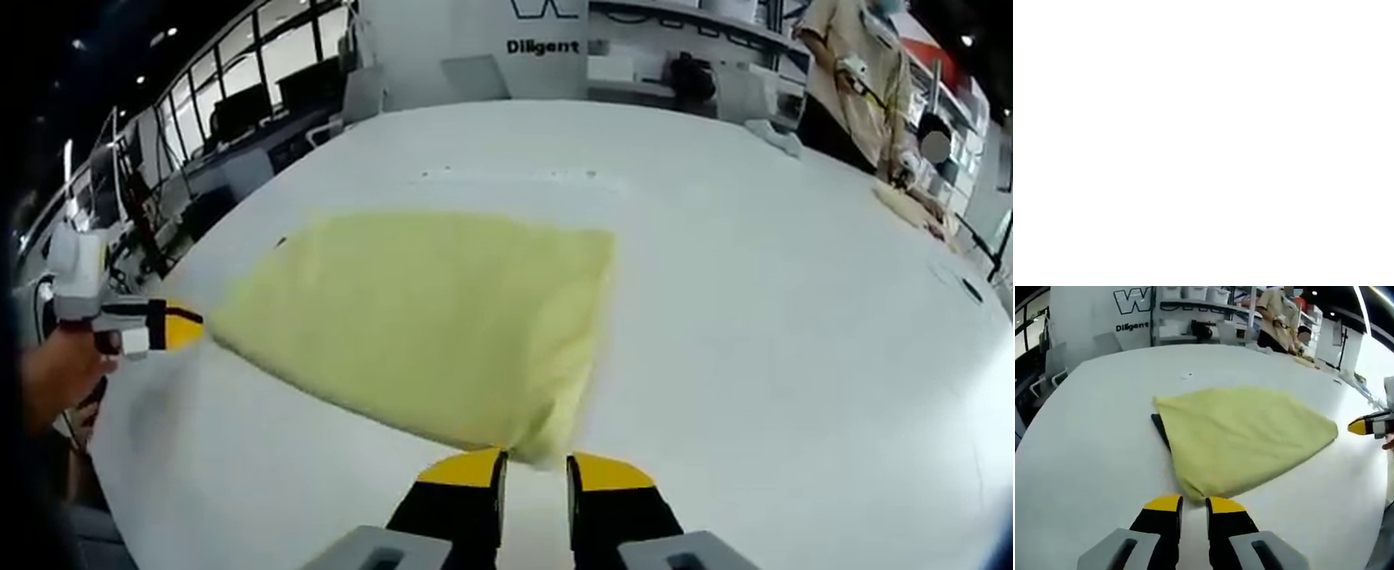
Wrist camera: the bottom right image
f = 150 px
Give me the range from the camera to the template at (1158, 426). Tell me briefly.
It's 21.2 cm away.
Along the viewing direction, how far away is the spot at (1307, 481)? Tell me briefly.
Roughly 15.9 cm from the viewpoint.
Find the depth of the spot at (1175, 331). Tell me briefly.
I'd estimate 167.3 cm.
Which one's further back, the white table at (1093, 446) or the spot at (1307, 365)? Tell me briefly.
That would be the spot at (1307, 365).
